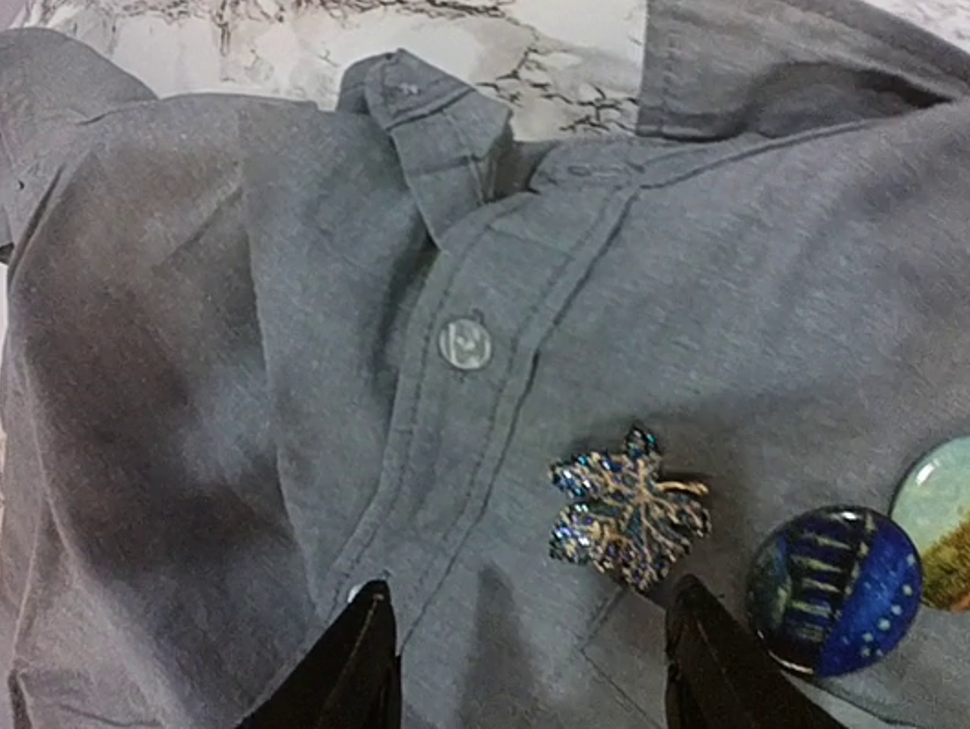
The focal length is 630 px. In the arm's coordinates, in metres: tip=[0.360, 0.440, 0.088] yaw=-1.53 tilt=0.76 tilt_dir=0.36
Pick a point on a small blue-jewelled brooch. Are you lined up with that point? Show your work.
Small blue-jewelled brooch: at (632, 522)
Going straight down, the gripper lands at: (593, 559)
Gap right in the picture ≈ 0.010 m
Gap up in the picture ≈ 0.010 m
Picture right, in the arm's axes = (cos(yaw), sin(yaw)) = (cos(-1.53), sin(-1.53)) = (0.041, -0.999)
Picture up, in the arm's axes = (-sin(yaw), cos(yaw)) = (0.999, 0.041)
Move = gap right × picture right + gap up × picture up = 0.010 × (0.041, -0.999) + 0.010 × (0.999, 0.041) = (0.010, -0.010) m
Target = tip + move = (0.360, 0.440) + (0.010, -0.010) = (0.370, 0.430) m
Distance to move = √(0.010² + (-0.010)²) = 0.014 m
Lined up (within 0.02 m)? 0.014 < 0.02, so yes
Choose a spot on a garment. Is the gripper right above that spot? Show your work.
Garment: at (831, 270)
Going straight down, the gripper lands at: (593, 559)
Gap right in the picture ≈ 0.058 m
Gap up in the picture ≈ 0.060 m
Picture right, in the arm's axes = (cos(yaw), sin(yaw)) = (cos(-1.53), sin(-1.53)) = (0.041, -0.999)
Picture up, in the arm's axes = (-sin(yaw), cos(yaw)) = (0.999, 0.041)
Move = gap right × picture right + gap up × picture up = 0.058 × (0.041, -0.999) + 0.060 × (0.999, 0.041) = (0.062, -0.055) m
Target = tip + move = (0.360, 0.440) + (0.062, -0.055) = (0.422, 0.385) m
Distance to move = √(0.062² + (-0.055)²) = 0.083 m
Lined up (within 0.02 m)? 0.083 ≥ 0.02, so no
